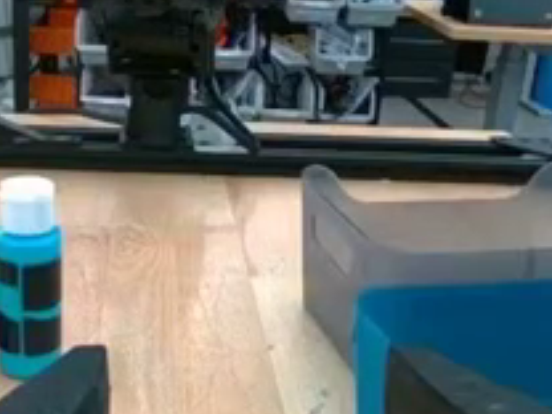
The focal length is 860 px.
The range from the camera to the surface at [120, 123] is 81.1 centimeters.
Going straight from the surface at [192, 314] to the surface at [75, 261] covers 10.5 centimeters.
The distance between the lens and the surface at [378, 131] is 89.3 centimeters.
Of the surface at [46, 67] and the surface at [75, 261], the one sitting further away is the surface at [46, 67].
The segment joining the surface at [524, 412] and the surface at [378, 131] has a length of 81.5 centimeters.
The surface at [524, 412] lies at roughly 8.6 centimeters from the camera.
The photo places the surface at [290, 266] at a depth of 58.5 centimeters.
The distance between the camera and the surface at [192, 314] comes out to 50.5 centimeters.
